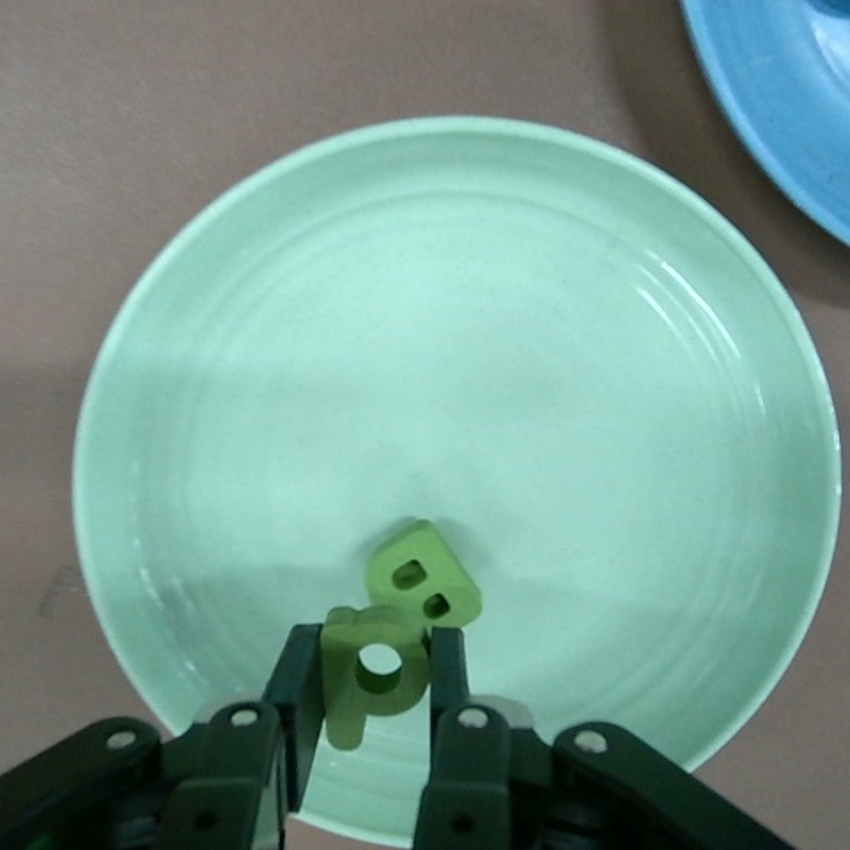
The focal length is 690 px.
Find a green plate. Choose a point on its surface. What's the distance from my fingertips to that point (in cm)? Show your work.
Where the fingertips would meet: pixel (375, 691), depth ≈ 16.4 cm
Green plate: pixel (477, 326), depth ≈ 19.0 cm
Ahead = object depth − fingertip depth = 19.0 − 16.4 = 2.6 cm
Right of the fingertips ≈ 2.7 cm
Down from the fingertips ≈ -9.1 cm
Straight-line distance = √(ahead² + right² + down²) = √(2.6² + 2.7² + (-9.1)²) = 9.8 cm
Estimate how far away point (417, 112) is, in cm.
18.2
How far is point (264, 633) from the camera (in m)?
0.208
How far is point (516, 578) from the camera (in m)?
0.205
